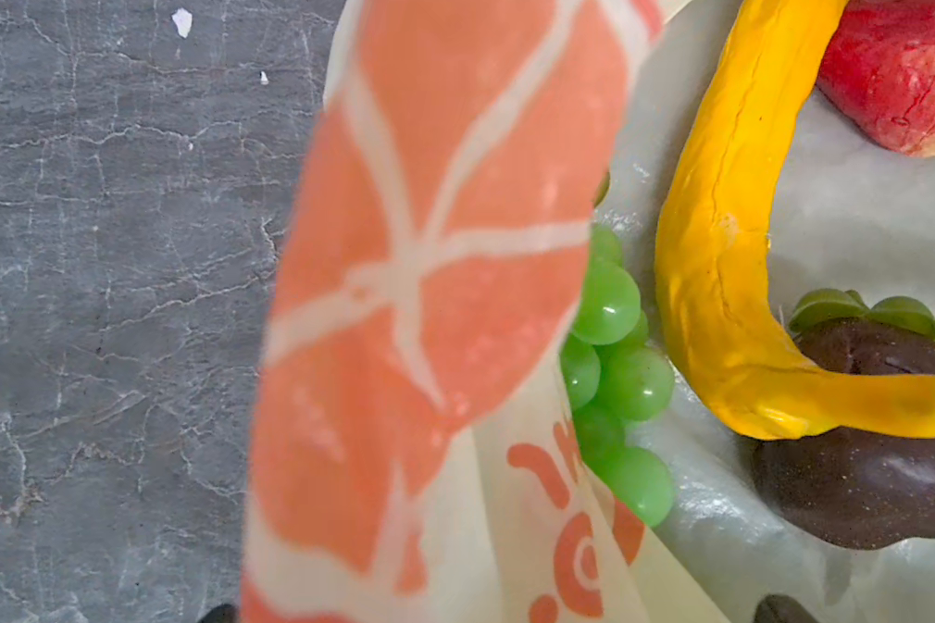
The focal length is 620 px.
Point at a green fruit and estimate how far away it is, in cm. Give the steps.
Pixel: (631, 468)
Edges: (614, 450), (668, 513)
Span in pixels = sqrt((668 - 614)**2 + (513 - 450)**2) = 83 px
True span ~ 2.1 cm
Depth = focal length * true span / span in pixels = 620 * 2.1 / 83 = 15.7 cm
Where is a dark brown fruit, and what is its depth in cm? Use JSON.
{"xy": [860, 488], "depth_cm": 16.1}
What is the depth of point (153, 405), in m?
0.181
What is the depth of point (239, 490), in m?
0.178
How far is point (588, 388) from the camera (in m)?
0.159
